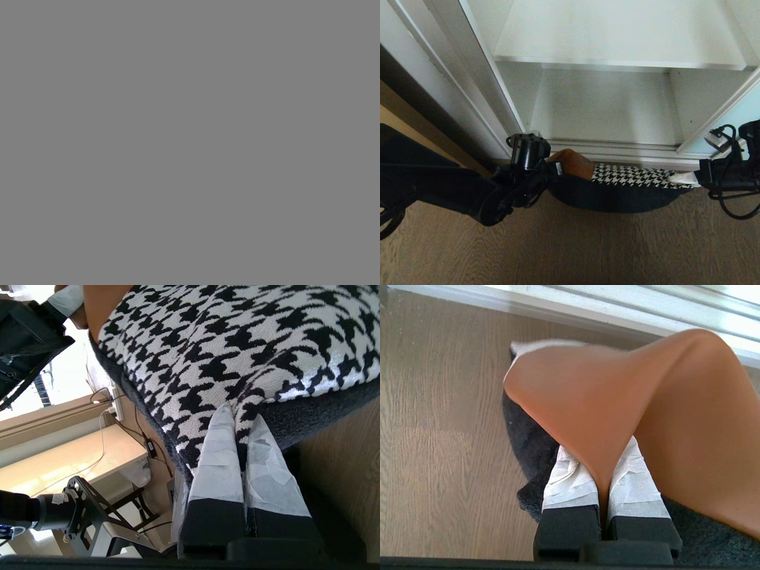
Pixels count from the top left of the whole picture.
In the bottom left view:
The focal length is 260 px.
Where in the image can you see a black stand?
(84, 518)

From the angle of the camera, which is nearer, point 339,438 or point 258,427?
point 258,427

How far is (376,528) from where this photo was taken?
0.563 metres

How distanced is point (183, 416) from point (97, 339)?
149mm

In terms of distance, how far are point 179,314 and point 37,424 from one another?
1.544 metres

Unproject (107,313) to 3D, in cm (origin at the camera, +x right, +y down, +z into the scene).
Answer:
(-7.7, -10.7, 24.9)

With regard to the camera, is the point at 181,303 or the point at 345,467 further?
the point at 345,467

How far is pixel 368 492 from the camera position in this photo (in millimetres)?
548

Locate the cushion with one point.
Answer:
(275, 336)

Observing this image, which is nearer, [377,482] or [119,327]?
[119,327]

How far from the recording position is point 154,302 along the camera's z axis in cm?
23.2

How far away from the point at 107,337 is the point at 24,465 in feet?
4.964

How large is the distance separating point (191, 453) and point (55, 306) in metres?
0.271

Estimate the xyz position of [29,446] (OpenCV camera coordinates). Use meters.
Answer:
(-0.897, 0.106, 1.528)

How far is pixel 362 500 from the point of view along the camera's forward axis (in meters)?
0.566

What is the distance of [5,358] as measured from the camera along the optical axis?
12.00 inches

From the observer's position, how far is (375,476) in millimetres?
523

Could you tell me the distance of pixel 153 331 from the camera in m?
0.211

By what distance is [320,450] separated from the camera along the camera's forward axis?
0.609m
